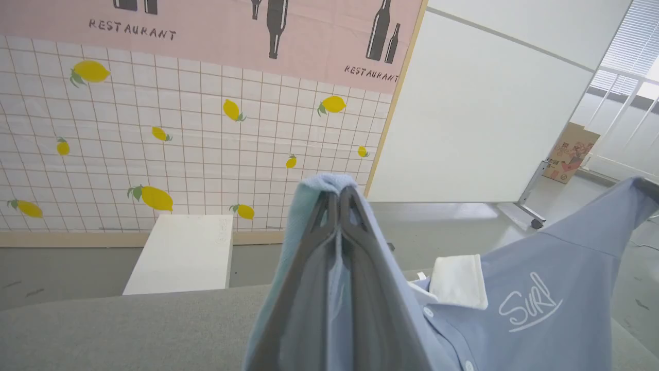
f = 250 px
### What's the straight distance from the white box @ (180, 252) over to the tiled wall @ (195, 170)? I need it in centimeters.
about 23.5 cm

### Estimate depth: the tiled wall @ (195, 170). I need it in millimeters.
about 736 mm

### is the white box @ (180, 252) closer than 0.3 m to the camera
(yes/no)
no

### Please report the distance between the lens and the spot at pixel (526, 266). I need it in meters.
about 0.266 m

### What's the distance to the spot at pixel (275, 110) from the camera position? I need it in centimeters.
about 70.6 cm

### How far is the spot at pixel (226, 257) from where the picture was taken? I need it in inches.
about 27.3 in

